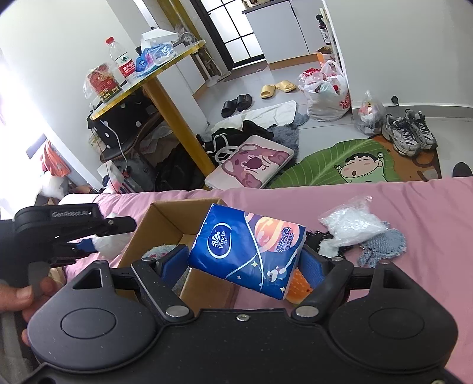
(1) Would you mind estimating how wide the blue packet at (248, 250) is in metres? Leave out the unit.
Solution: 0.043
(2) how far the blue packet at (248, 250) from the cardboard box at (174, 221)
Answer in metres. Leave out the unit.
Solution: 0.278
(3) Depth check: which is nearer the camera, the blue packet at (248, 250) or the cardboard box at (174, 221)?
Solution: blue packet
